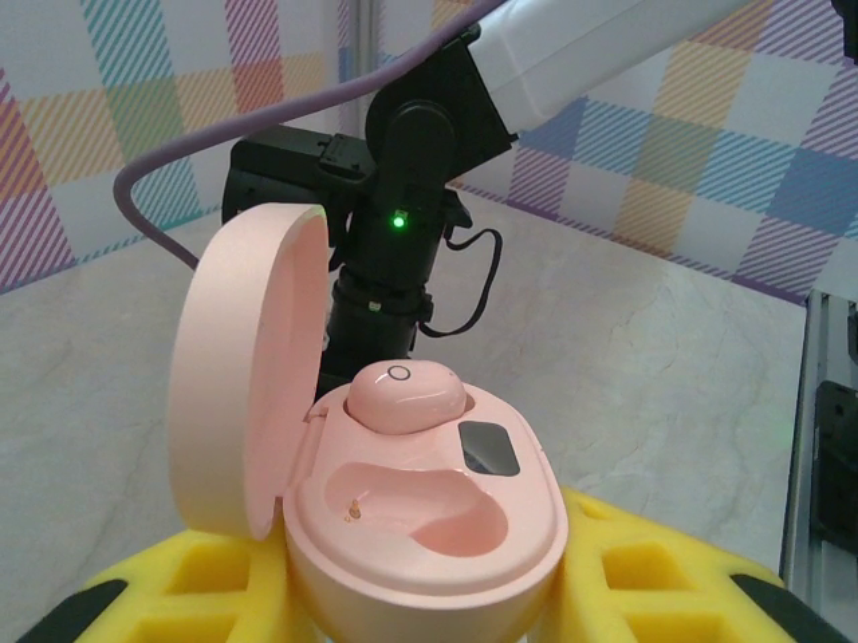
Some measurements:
Longest visible extent of the seated pink earbud, in m?
=> 0.021 m
Where along the depth axis is the seated pink earbud, counting from the camera, in m?
=> 0.087 m
The pale pink oval case is how far from the camera, in m?
=> 0.074 m
